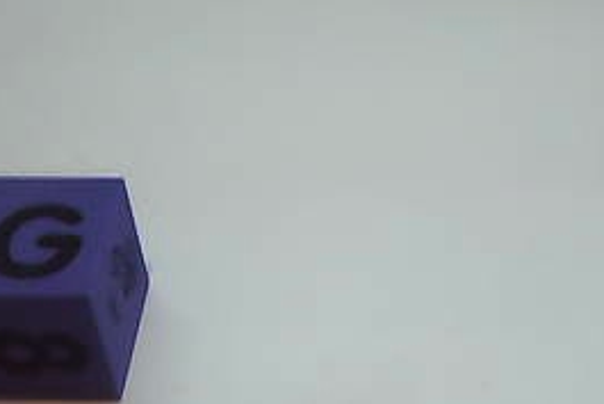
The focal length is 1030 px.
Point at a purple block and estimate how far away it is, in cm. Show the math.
Pixel: (35, 286)
Edge pixels: (34, 179), (34, 398)
Size in pixels = 398 − 179 = 219 px
Real size ≈ 6.9 cm
Depth = focal length × real size / size in pixels = 1030 × 6.9 / 219 = 32.5 cm
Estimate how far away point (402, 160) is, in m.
0.41
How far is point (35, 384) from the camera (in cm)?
32.8
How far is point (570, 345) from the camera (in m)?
0.34
